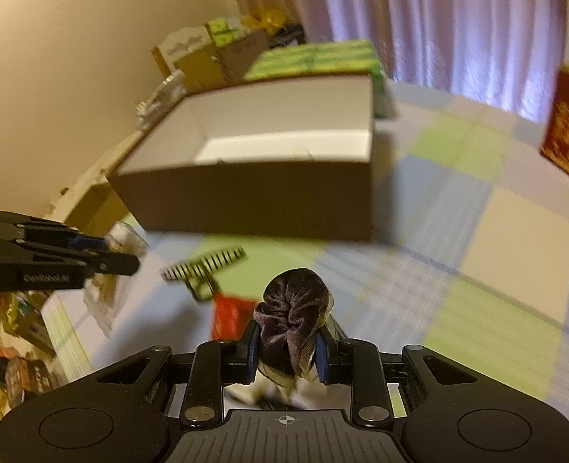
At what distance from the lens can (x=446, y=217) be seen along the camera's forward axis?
332 millimetres

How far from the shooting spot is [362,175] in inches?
10.27

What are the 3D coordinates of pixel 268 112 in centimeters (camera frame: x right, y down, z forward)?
(-2.9, -21.4, 50.3)

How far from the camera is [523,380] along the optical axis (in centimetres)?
18.4

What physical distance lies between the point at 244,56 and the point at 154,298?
1209mm

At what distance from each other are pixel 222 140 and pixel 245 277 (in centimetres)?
34.2

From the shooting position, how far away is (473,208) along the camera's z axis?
0.331m

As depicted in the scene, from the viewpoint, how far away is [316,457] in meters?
0.042

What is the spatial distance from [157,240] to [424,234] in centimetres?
36.8

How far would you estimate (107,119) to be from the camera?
1417 mm

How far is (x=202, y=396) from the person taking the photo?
0.200 ft

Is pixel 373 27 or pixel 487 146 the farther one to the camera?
pixel 373 27

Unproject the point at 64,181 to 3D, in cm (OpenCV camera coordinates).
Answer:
(-125.4, -31.5, 134.0)

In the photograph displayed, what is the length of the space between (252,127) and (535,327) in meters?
0.540

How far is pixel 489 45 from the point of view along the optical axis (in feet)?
2.994

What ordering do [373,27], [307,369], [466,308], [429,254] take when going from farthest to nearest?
[373,27], [429,254], [466,308], [307,369]

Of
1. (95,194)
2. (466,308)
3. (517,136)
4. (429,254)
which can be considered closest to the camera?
(466,308)

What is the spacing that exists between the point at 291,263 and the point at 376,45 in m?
1.440

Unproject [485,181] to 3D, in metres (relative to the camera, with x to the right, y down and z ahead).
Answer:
(0.292, -0.079, 0.356)

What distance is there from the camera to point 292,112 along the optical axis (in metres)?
0.492

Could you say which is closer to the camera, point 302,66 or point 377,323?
point 377,323

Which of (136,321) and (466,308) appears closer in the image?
(466,308)

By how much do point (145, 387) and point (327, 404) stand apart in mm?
208
